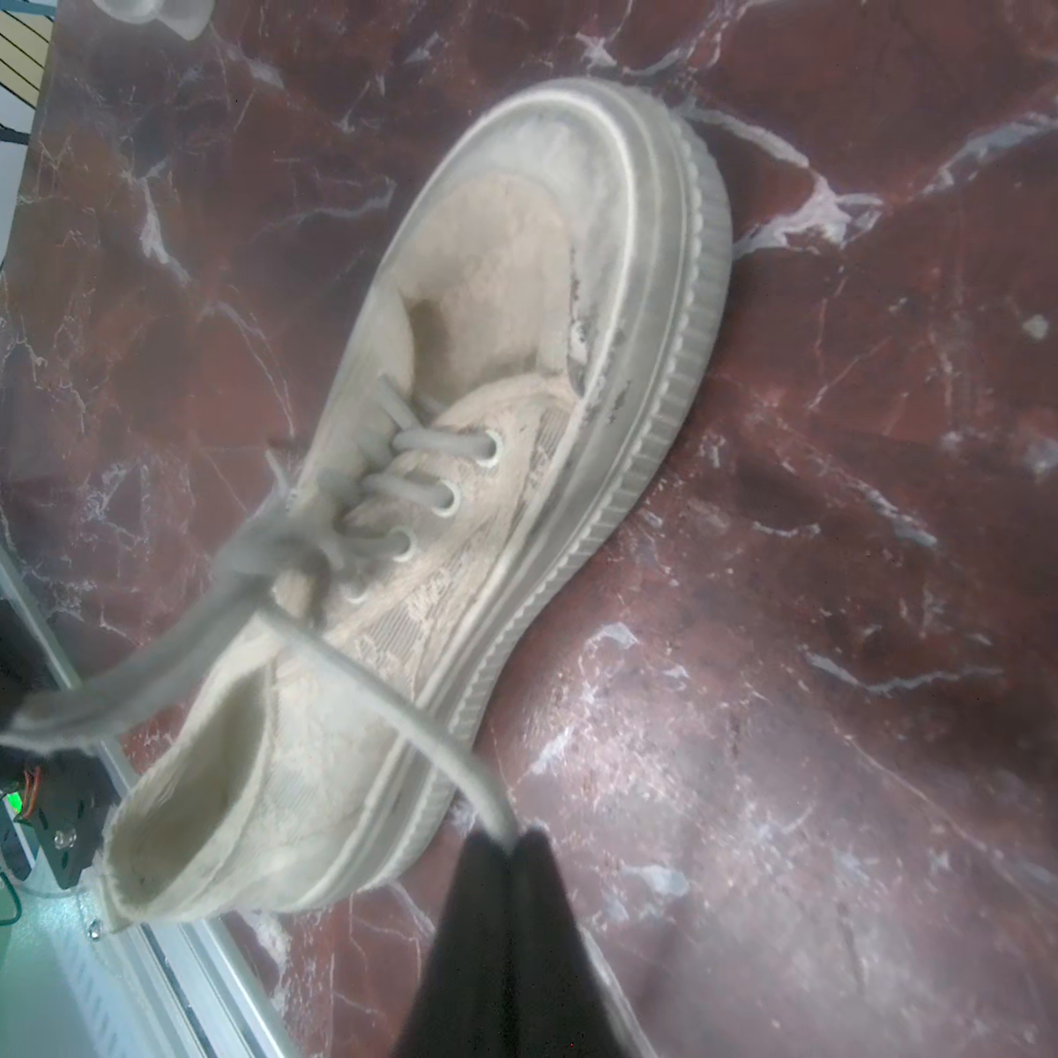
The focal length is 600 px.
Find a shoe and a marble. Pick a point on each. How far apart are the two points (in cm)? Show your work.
Shoe: pixel (510, 394), depth ≈ 14.2 cm
Marble: pixel (922, 729), depth ≈ 13.5 cm
Difference in the image plane ≈ 11.9 cm
Depth difference = 14.2 − 13.5 = 0.7 cm
Total distance = √(difference in the image plane² + depth difference²) = √(11.9² + 0.7²) = 11.9 cm
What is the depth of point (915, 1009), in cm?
13.4
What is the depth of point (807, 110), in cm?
15.3
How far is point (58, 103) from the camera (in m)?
0.422
